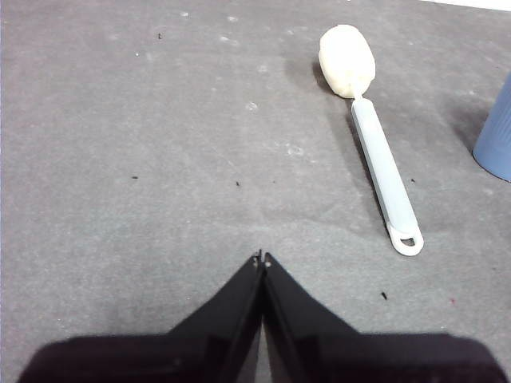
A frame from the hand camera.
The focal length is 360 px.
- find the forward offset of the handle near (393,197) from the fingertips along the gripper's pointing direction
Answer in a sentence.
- The approach-axis offset between the TCP and the handle near (393,197) is 5 inches.
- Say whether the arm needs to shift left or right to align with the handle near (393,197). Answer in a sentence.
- To line up with the handle near (393,197), the gripper must shift right.
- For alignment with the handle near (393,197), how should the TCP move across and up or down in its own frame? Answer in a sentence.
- In the gripper frame, pointing the fingers straight at the handle near (393,197) calls for a shift of 4 inches right and 1 inch down.
